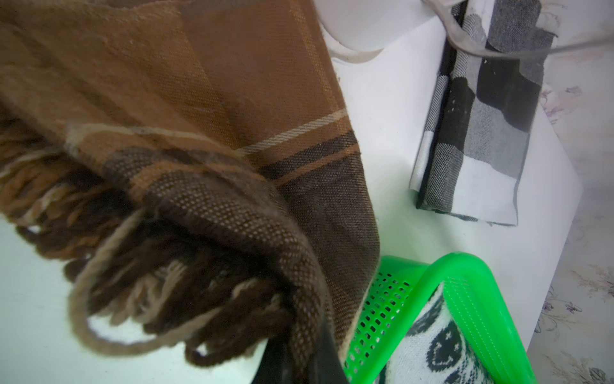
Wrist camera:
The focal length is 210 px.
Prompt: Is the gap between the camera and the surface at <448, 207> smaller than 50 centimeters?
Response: Yes.

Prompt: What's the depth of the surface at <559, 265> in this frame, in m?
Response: 0.573

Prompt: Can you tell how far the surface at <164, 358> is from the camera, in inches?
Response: 7.5

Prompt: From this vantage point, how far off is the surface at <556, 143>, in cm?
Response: 46.0

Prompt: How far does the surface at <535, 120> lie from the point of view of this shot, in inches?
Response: 16.2

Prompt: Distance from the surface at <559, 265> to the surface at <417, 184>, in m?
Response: 0.631

